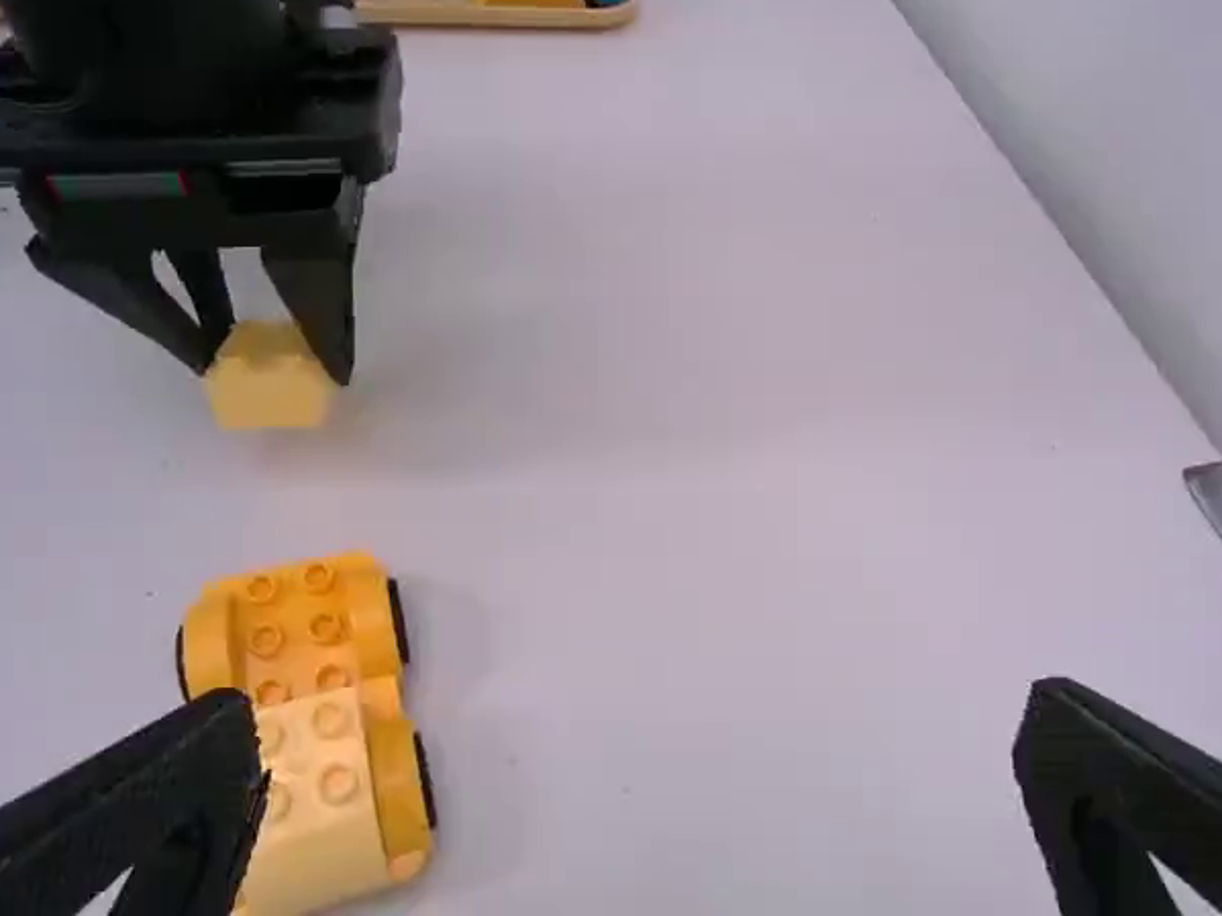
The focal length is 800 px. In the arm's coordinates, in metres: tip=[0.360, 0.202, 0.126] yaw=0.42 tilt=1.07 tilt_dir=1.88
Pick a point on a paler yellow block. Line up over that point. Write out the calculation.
Paler yellow block: pixel (264, 380)
Going straight down, the gripper lands at: (537, 879)
Gap right in the image: about -0.098 m
Gap up in the image: about 0.133 m
Image right, in the arm's axes = (cos(yaw), sin(yaw)) = (cos(0.42), sin(0.42)) = (0.913, 0.408)
Image up, in the arm's axes = (-sin(yaw), cos(yaw)) = (-0.408, 0.913)
Move = gap right * image right + gap up * image up = -0.098 * (0.913, 0.408) + 0.133 * (-0.408, 0.913) = (-0.144, 0.081) m
Target = tip + move = (0.360, 0.202) + (-0.144, 0.081) = (0.216, 0.283) m
Length of the move = sqrt((-0.144)^2 + 0.081^2) = 0.165 m
Lined up already (within 0.02 m)? 0.165 >= 0.02, so no
